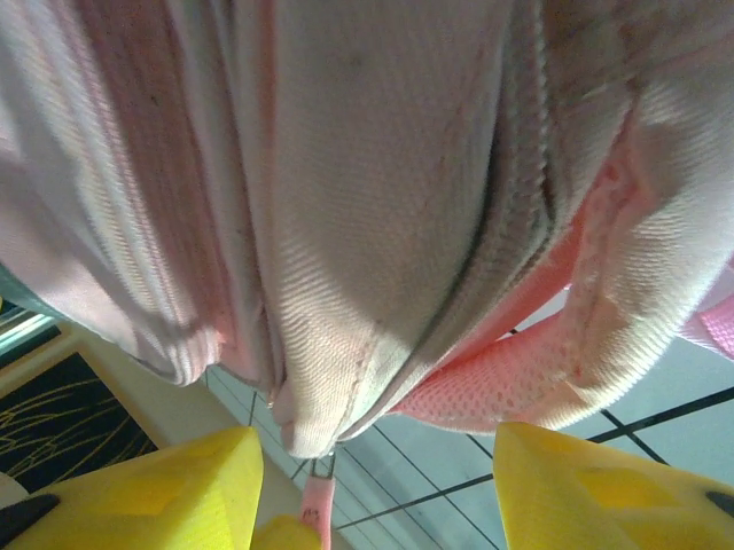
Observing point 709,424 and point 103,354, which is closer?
point 709,424

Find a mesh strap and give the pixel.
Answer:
(516, 367)

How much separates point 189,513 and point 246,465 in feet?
0.08

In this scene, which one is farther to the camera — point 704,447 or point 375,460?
point 375,460

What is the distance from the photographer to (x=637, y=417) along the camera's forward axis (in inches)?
7.16

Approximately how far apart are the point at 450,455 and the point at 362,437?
0.11 m

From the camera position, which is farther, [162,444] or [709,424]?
[162,444]

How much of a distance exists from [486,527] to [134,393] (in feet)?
2.12

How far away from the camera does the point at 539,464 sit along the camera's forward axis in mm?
71

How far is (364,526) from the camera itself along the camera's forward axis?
57.1cm

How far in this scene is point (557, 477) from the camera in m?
0.07

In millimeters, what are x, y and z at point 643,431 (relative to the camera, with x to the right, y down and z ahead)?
(113, 62, 183)

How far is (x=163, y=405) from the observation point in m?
0.76

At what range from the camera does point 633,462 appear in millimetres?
70

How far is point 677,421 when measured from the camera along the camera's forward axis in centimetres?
17.0

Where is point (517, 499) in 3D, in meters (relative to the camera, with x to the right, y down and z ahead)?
(0.026, 0.038, 0.078)

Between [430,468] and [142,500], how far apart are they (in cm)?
30.1

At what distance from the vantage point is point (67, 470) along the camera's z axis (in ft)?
2.25
